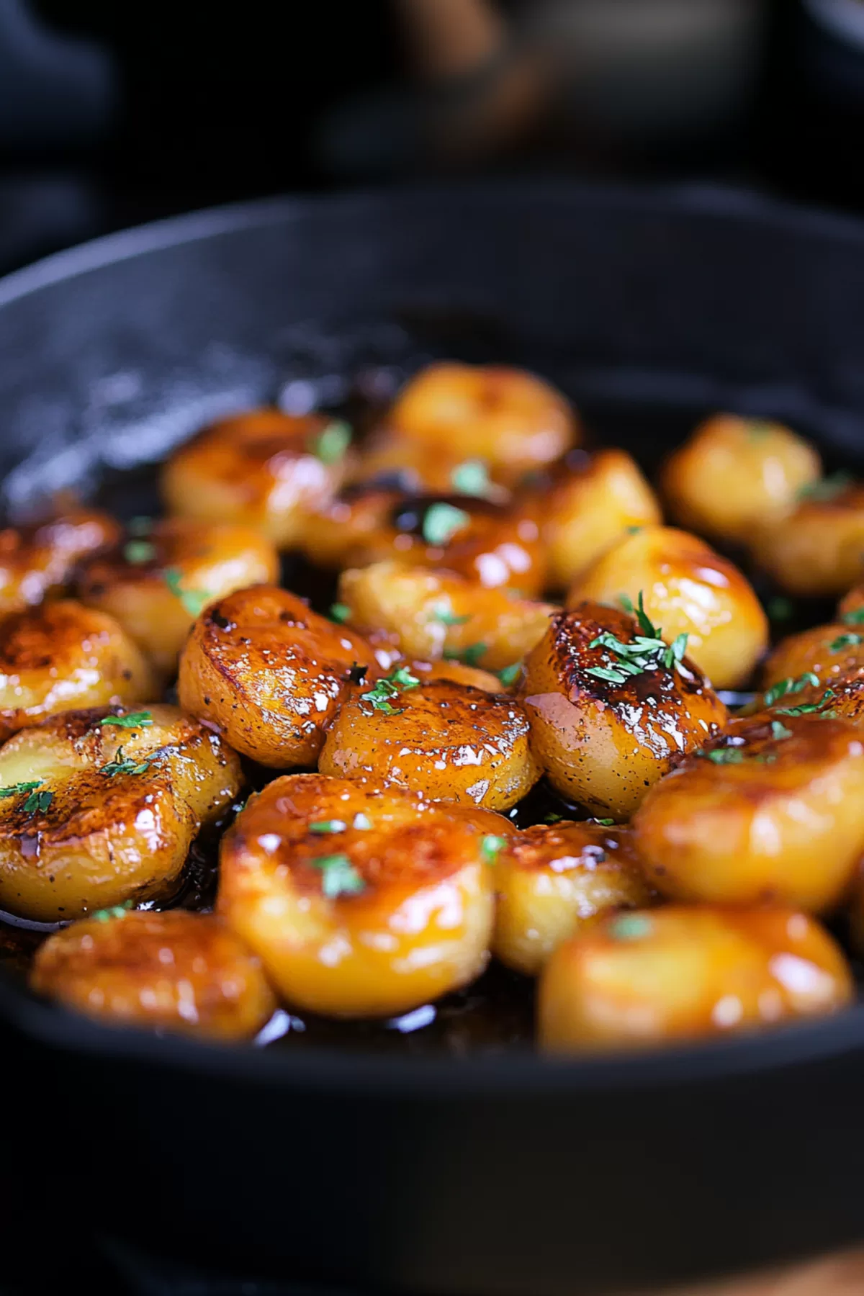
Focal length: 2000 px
Query: How long do you think the golden brown potato near column 687, row 978 is?
[a] 0.9 inches
[b] 0.4 inches
[c] 1.8 inches
Result: c
